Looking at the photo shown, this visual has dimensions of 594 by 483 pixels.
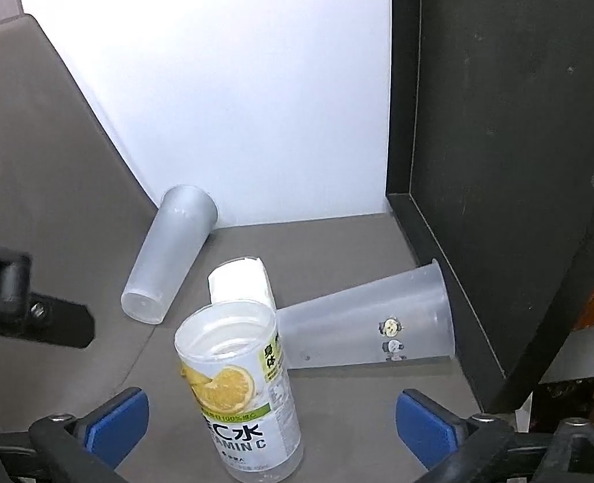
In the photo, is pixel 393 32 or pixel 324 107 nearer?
pixel 393 32

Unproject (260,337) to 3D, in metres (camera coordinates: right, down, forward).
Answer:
(-0.020, 0.053, 0.235)

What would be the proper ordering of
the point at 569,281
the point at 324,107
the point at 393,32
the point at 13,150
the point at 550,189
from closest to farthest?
the point at 569,281 < the point at 550,189 < the point at 13,150 < the point at 393,32 < the point at 324,107

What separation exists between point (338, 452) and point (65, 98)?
0.517 m

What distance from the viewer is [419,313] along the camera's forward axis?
33.0 cm

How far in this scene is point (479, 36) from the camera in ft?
1.108

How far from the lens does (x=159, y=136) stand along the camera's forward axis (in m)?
0.565

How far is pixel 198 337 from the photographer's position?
246 millimetres

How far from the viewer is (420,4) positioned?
43.6cm

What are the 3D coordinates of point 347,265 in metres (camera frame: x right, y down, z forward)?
(0.059, 0.027, 0.503)

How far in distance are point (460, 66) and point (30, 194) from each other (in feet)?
1.541

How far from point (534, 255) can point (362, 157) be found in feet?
1.019

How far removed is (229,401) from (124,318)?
0.939 ft

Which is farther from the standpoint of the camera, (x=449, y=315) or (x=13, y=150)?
(x=13, y=150)

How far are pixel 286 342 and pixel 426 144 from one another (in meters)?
0.299

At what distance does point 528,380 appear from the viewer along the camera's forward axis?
10.90 inches

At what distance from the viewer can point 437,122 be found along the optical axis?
0.462 meters

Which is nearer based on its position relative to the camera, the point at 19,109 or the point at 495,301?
the point at 495,301

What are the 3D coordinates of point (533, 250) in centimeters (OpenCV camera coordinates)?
(18.1, 0.3, 29.4)

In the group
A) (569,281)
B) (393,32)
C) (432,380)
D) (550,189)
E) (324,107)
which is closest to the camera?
(569,281)

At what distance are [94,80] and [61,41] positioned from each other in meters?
0.079

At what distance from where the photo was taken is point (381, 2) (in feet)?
1.473

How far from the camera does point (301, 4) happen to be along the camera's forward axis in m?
0.459
